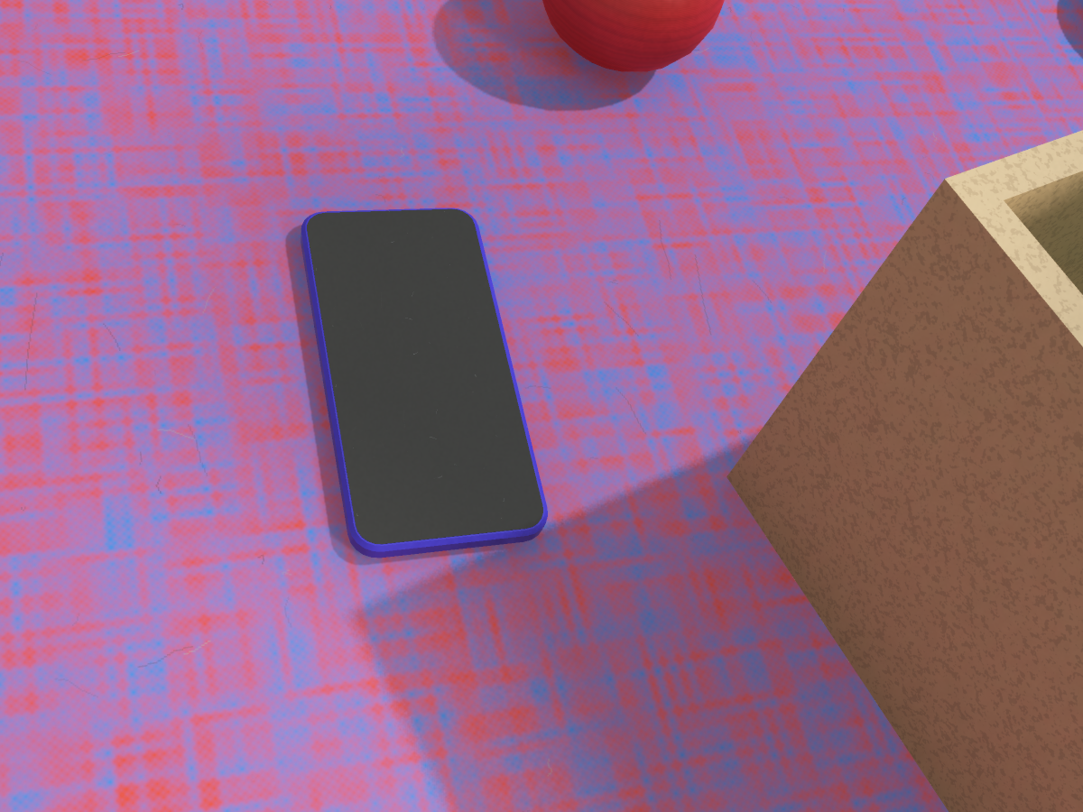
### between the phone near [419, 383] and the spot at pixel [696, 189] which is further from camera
spot at pixel [696, 189]

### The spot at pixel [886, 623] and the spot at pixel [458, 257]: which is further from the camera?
spot at pixel [458, 257]

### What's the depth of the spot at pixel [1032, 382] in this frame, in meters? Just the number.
0.340

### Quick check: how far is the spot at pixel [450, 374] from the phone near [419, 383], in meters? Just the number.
0.013

